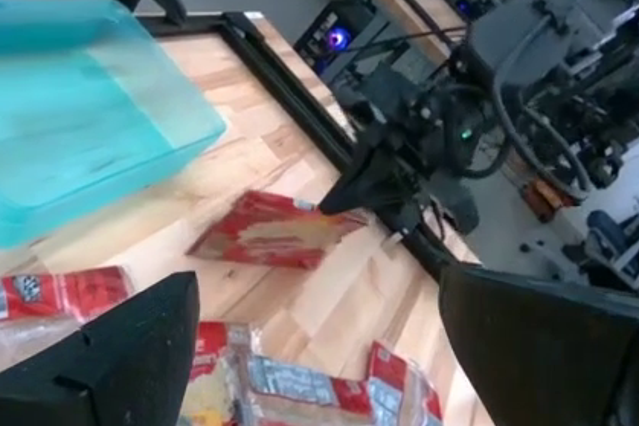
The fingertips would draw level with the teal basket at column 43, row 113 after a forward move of 36.4 cm.
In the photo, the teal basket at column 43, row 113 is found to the left of the gripper.
